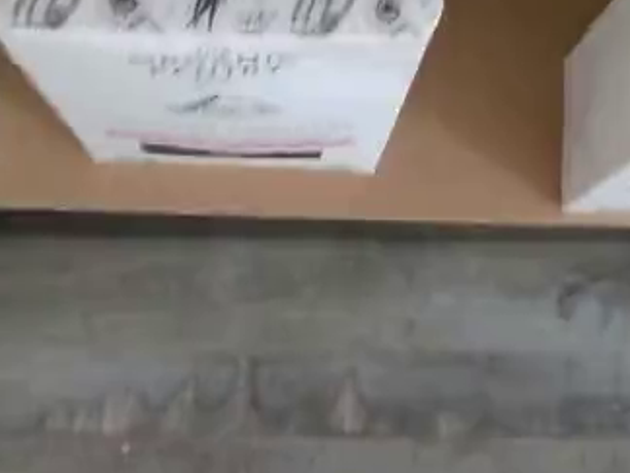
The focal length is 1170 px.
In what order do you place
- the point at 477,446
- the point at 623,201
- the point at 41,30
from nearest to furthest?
the point at 41,30 < the point at 623,201 < the point at 477,446

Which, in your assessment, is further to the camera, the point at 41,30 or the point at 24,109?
the point at 24,109

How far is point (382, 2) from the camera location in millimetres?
319

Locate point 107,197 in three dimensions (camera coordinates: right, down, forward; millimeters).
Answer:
(-88, -16, 496)

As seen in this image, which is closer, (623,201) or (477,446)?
(623,201)

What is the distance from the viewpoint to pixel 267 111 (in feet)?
1.284

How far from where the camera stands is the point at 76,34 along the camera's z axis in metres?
0.319

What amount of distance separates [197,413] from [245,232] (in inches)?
3.54

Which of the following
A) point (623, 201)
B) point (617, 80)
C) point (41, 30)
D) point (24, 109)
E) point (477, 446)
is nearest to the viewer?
point (41, 30)

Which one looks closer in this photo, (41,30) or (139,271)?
(41,30)

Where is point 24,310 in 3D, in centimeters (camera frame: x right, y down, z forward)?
(-13.8, 3.5, 55.4)

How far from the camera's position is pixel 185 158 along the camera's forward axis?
0.470 metres

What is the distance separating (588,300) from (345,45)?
281 millimetres

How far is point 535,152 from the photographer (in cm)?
50.3

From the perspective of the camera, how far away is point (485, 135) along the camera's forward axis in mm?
503

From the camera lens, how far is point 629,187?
438 mm

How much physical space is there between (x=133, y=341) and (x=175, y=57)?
24.6 cm

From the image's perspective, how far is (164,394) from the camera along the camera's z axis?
0.549m

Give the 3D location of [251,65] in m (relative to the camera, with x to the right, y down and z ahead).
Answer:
(-0.018, -0.049, 0.341)

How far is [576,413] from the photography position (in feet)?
1.821

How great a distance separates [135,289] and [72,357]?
0.143ft

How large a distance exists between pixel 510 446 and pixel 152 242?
196 millimetres

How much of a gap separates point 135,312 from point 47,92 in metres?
0.195
